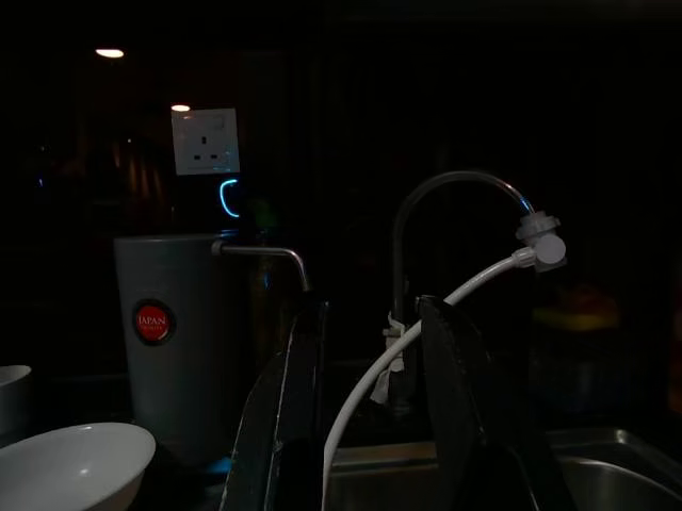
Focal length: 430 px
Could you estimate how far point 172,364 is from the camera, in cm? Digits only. 44.4
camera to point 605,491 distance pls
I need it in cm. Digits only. 46.2
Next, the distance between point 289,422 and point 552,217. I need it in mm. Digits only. 460
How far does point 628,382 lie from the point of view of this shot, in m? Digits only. 0.562
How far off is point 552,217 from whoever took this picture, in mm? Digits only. 460
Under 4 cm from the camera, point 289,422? no
